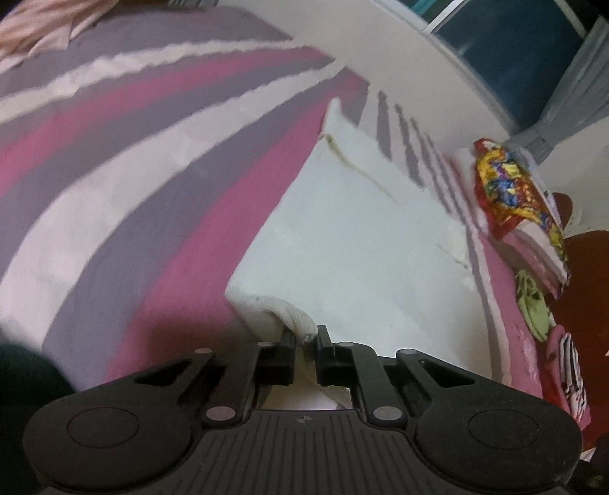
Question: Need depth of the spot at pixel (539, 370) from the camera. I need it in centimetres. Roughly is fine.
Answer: That's 58 cm.

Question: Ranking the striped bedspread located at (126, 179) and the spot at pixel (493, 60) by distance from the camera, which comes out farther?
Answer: the spot at pixel (493, 60)

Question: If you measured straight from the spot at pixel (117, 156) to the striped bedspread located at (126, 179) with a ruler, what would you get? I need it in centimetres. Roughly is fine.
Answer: 3 cm or so.

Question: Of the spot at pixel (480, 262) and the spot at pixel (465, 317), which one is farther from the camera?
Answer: The spot at pixel (480, 262).

